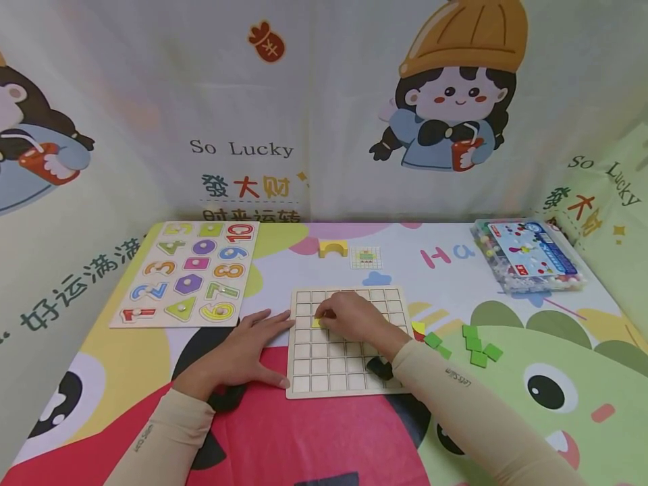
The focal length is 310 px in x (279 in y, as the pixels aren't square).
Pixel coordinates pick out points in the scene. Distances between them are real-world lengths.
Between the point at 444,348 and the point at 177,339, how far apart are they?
46.1 cm

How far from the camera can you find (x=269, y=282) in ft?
2.10

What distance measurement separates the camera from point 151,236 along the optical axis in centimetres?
73.6

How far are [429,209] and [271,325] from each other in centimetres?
51.7

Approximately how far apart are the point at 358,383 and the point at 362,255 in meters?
0.29

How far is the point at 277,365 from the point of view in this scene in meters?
0.52

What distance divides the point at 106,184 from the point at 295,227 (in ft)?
1.35

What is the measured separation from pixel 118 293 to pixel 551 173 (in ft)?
3.14

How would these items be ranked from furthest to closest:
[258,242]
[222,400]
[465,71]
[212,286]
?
[258,242], [212,286], [465,71], [222,400]

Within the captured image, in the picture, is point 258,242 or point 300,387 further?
point 258,242

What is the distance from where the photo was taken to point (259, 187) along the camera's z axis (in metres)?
0.75

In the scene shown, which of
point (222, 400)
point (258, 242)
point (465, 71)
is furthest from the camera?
point (258, 242)

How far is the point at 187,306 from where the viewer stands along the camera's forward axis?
597 mm

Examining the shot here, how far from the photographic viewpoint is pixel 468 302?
59.9 cm

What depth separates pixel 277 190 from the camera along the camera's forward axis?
75.8cm

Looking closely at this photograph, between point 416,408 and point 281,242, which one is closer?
point 416,408

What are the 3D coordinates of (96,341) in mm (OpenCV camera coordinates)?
(-387, 188, 558)

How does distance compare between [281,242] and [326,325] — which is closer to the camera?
[326,325]

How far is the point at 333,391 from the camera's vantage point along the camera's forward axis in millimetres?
492

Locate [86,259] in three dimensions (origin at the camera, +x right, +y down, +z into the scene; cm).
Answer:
(-54.1, 4.2, 74.6)

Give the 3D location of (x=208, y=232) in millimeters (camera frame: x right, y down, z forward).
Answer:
(-266, -27, 736)

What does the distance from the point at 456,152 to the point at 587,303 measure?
1.400 ft

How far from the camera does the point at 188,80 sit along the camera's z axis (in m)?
0.56
